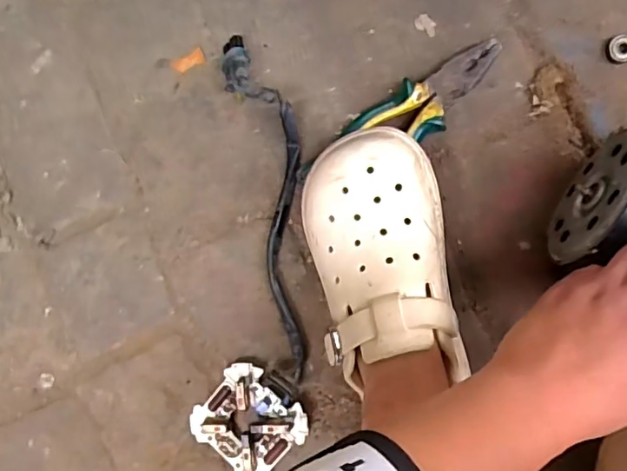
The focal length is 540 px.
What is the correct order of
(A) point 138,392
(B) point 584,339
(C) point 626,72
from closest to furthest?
1. (B) point 584,339
2. (C) point 626,72
3. (A) point 138,392

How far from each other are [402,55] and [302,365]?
281 millimetres

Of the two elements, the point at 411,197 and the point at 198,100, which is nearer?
the point at 411,197

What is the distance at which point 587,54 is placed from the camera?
441 millimetres

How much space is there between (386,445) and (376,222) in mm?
175

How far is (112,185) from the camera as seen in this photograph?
0.489 m

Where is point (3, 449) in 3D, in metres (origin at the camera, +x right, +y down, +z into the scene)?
(-0.293, 0.203, 0.502)

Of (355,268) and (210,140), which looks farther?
(210,140)

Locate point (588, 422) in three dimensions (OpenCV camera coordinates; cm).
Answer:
(14.6, 10.0, 28.5)

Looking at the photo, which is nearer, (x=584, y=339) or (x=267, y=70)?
(x=584, y=339)

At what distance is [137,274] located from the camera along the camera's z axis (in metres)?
0.480

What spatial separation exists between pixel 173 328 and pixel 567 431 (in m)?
0.330

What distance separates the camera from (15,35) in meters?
0.497

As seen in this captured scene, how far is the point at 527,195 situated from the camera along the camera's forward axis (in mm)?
445

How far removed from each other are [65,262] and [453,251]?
0.348 meters

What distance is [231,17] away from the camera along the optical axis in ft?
1.566

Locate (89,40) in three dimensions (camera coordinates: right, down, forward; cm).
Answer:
(-20.4, -17.7, 49.0)

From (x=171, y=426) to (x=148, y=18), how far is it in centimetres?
36.9

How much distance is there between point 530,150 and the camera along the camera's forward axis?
44.2cm

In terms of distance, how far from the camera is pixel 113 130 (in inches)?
19.25

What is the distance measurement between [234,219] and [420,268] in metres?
0.183

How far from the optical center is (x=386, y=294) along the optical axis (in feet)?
1.206

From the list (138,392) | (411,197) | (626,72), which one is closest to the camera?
(411,197)
